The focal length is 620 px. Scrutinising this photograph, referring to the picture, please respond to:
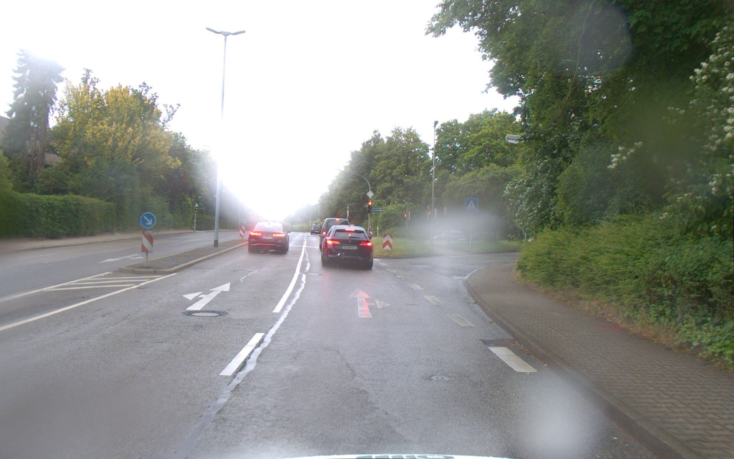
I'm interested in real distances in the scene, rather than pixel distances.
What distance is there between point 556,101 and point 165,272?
12488mm

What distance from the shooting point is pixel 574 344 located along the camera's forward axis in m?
8.00

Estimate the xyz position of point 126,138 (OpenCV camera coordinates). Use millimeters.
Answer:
(-18347, -6165, 45910)

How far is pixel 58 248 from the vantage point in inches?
1136

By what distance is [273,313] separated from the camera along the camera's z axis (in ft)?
36.0

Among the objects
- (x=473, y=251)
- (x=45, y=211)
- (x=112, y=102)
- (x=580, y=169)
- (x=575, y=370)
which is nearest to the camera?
(x=575, y=370)

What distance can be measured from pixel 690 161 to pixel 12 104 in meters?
50.1

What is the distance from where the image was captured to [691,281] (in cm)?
788

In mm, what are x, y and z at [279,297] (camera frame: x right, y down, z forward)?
(-1976, 1449, 13075)

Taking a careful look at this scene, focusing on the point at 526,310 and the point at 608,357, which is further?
the point at 526,310

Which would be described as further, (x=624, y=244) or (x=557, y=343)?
(x=624, y=244)

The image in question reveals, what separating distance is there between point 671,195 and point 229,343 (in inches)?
270

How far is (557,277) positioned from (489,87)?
16.6 ft

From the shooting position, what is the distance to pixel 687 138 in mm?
8768

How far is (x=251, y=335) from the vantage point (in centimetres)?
881

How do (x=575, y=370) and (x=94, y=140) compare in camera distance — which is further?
(x=94, y=140)

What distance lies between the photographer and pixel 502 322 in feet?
34.8

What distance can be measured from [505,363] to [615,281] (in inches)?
172

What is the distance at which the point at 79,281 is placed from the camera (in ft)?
48.4

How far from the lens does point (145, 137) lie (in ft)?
157

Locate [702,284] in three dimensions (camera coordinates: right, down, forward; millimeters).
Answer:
(4158, 700, 7777)

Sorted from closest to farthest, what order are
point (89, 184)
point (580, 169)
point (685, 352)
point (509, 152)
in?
point (685, 352) → point (580, 169) → point (89, 184) → point (509, 152)

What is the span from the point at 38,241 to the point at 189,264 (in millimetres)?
15569
